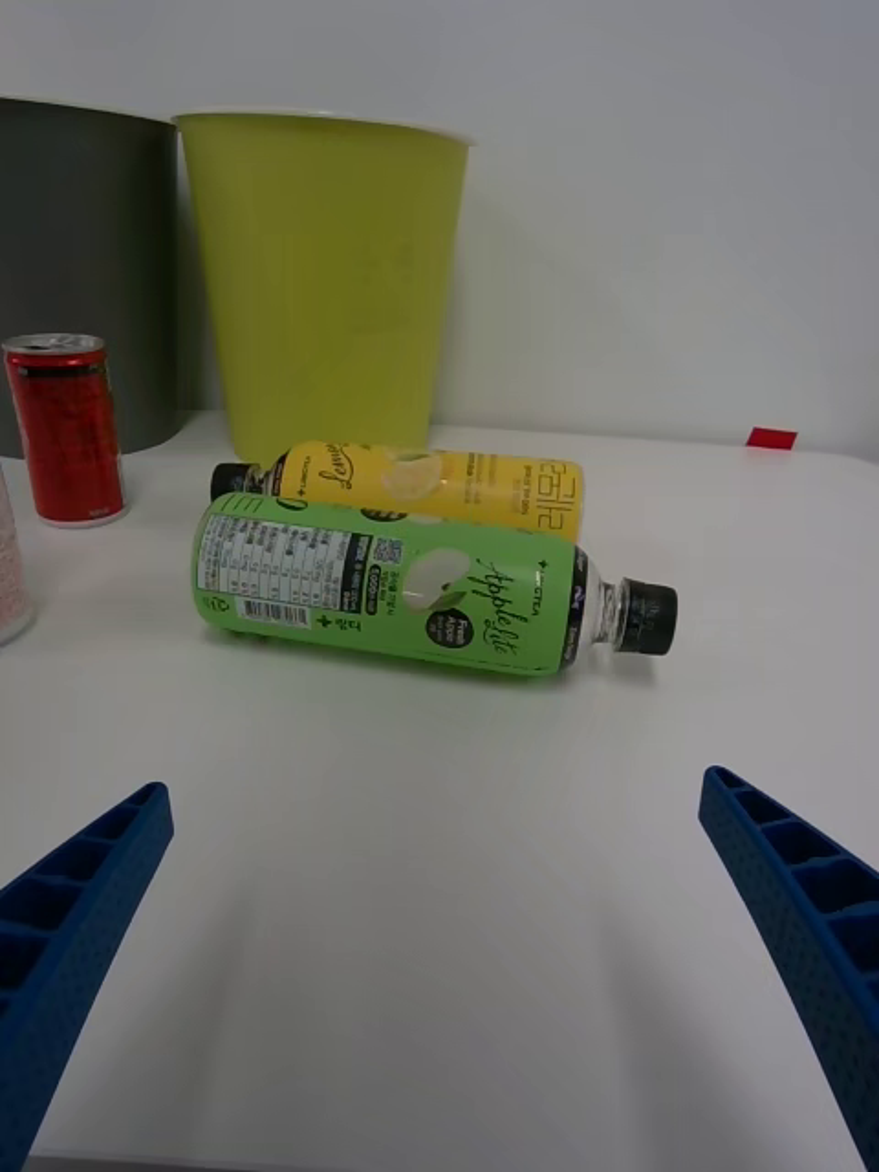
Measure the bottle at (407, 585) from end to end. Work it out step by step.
Actual size ≈ 20.3 cm
Endpoints: (195, 553), (674, 626)
Size in the image = sqrt((674 - 195)^2 + (626 - 553)^2) = 485 px
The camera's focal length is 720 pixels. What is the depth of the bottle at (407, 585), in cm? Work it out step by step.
Depth = focal length * actual size / size in the image = 720 * 20.3 / 485 = 30.1 cm
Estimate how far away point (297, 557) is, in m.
0.298
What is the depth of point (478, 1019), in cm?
18.4
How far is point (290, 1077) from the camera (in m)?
0.169
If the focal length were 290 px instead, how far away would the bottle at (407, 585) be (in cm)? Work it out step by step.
Depth = focal length * actual size / size in the image = 290 * 20.3 / 485 = 12.1 cm
